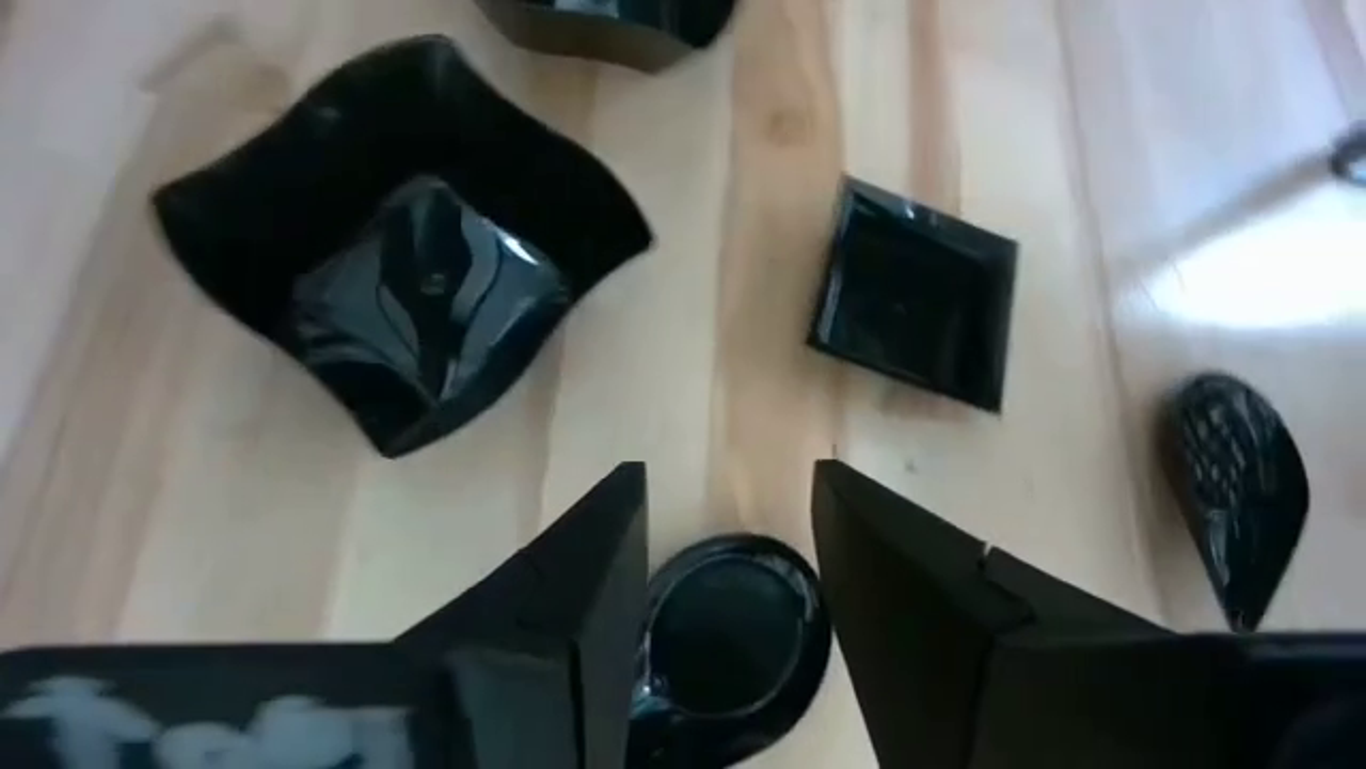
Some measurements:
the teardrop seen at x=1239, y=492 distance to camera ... 21.1 cm
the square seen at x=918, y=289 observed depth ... 21.3 cm
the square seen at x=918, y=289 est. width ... 6.1 cm
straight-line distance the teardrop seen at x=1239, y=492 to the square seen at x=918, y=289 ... 11.7 cm
